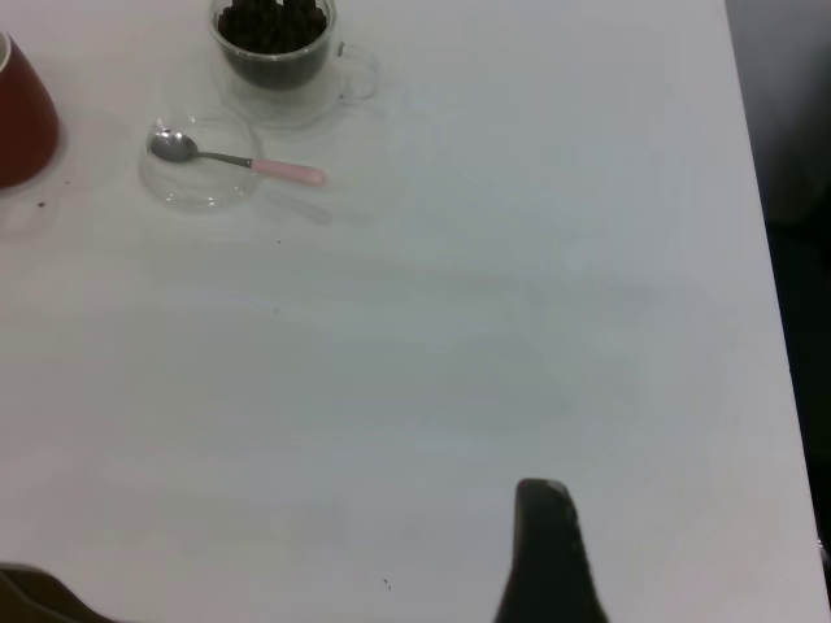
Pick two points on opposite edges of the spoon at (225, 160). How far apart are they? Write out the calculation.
Actual span ≈ 12.7 cm
Edge pixels: (150, 140), (318, 185)
Apparent span = √((318 - 150)² + (185 - 140)²) = 174 px
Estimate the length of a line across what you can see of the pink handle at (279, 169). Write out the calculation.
Actual span ≈ 5.4 cm
Edge pixels: (251, 164), (324, 179)
Apparent span = √((324 - 251)² + (179 - 164)²) = 75 px
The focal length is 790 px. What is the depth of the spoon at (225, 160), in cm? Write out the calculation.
Distance from the camera = focal length × actual span / apparent span = 790 × 12.7 / 174 = 57.7 cm
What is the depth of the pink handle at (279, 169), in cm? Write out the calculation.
Distance from the camera = focal length × actual span / apparent span = 790 × 5.4 / 75 = 56.9 cm
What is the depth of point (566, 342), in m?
0.515
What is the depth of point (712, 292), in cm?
53.9
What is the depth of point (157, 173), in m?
0.560
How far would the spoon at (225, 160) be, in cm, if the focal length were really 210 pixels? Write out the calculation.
Distance from the camera = focal length × actual span / apparent span = 210 × 12.7 / 174 = 15.3 cm
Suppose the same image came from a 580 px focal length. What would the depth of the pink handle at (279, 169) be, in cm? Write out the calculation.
Distance from the camera = focal length × actual span / apparent span = 580 × 5.4 / 75 = 41.8 cm
